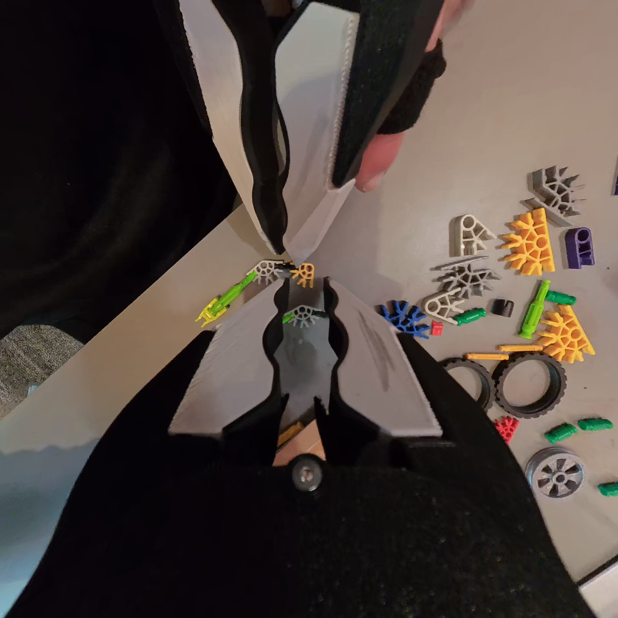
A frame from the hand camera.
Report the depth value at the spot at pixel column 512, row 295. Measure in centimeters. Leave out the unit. 16.2
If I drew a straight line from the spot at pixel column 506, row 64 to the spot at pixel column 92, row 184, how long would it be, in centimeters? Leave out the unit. 23.3
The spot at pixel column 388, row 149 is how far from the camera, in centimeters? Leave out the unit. 10.0
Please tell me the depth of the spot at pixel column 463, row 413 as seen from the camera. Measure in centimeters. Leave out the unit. 6.8
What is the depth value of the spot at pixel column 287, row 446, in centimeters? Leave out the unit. 16.4
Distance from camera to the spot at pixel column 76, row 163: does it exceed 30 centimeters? no
